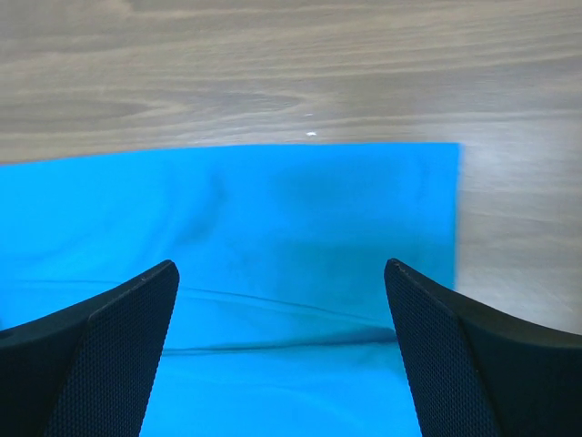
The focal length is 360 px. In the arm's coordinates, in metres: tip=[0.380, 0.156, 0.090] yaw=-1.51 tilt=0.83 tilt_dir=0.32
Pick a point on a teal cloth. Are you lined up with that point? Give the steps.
Teal cloth: at (279, 236)
Spot straight below the gripper: (315, 243)
Error right in the image ≈ -0.023 m
Error up in the image ≈ 0.004 m
Image right, in the arm's axes = (cos(yaw), sin(yaw)) = (cos(-1.51), sin(-1.51)) = (0.061, -0.998)
Image up, in the arm's axes = (-sin(yaw), cos(yaw)) = (0.998, 0.061)
Move = error right · image right + error up · image up = -0.023 · (0.061, -0.998) + 0.004 · (0.998, 0.061) = (0.003, 0.023) m
Target = tip + move = (0.380, 0.156) + (0.003, 0.023) = (0.383, 0.179) m
Length of the move = √(0.003² + 0.023²) = 0.023 m
Lined up (within 0.02 m)? 0.023 ≥ 0.02, so no
